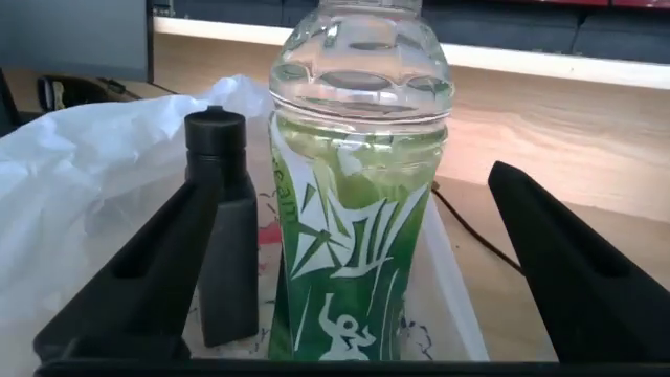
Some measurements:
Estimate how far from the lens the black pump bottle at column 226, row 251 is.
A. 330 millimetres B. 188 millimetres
B
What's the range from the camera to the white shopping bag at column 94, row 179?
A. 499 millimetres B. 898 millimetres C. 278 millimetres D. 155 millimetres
D
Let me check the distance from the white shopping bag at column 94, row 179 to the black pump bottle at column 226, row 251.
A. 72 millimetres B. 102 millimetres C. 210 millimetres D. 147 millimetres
A
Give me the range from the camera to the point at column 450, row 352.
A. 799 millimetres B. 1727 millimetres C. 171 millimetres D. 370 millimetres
C
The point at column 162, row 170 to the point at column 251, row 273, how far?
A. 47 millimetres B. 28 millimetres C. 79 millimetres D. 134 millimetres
C
